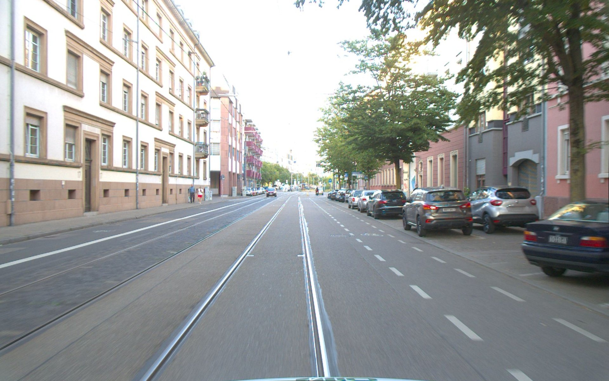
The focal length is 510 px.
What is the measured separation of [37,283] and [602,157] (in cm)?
1806

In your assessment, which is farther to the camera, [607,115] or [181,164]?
[181,164]

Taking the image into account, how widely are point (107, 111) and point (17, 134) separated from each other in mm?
9117

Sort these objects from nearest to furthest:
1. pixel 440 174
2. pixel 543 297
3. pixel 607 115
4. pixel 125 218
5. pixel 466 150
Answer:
1. pixel 543 297
2. pixel 607 115
3. pixel 125 218
4. pixel 466 150
5. pixel 440 174

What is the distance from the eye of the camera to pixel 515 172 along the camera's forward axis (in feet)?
85.1

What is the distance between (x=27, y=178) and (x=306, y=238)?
1152cm

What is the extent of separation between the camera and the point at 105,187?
2746 centimetres

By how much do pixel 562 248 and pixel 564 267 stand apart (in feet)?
2.65

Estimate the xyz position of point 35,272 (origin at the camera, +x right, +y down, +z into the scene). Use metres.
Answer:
(-4.90, 1.45, 9.15)

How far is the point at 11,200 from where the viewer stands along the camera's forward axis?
720 inches

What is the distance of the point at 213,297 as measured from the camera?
722cm

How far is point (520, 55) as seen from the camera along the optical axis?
10.3m

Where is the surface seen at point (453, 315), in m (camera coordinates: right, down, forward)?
(1.80, 1.52, 6.41)

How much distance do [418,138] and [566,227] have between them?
1925cm

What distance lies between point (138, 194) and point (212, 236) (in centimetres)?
1851

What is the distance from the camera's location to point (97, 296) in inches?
283

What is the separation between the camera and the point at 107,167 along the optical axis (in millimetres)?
27444

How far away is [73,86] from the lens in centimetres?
2396

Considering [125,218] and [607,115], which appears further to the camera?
[125,218]

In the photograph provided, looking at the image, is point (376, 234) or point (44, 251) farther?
point (376, 234)

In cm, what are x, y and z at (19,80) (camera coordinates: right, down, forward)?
(-1072, -377, 1891)

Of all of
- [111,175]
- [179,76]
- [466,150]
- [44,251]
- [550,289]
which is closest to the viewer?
[550,289]

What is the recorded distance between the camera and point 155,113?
37006 mm
